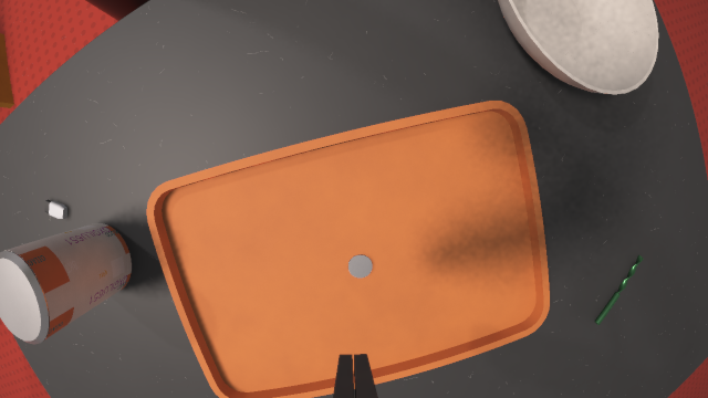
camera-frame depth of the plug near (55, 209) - 25.3 centimetres.
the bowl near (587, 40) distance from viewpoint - 26.6 centimetres.
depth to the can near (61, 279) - 17.4 centimetres.
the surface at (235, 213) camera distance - 26.9 centimetres.
